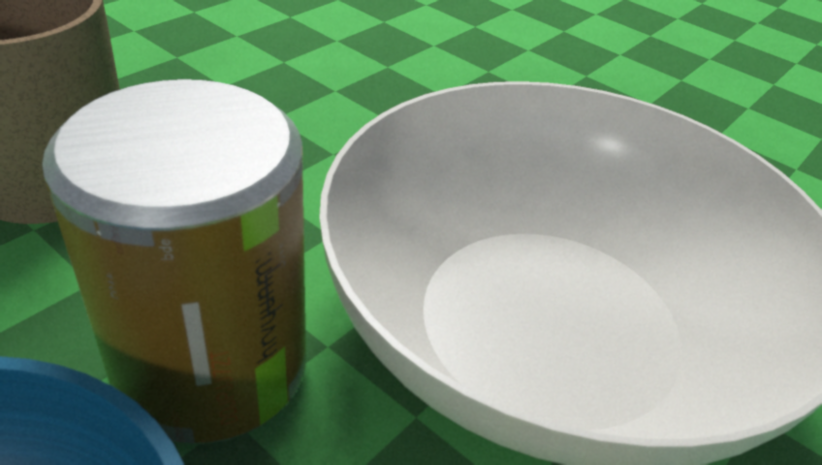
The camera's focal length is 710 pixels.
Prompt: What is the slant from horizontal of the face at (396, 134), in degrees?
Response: About 75 degrees

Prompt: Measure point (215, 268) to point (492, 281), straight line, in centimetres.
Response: About 16cm

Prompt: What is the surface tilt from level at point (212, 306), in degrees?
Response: About 90 degrees

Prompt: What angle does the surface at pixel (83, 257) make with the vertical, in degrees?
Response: About 0 degrees

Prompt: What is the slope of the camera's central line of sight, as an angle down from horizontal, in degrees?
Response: About 41 degrees

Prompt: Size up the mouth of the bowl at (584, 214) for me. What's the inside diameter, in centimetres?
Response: About 20cm

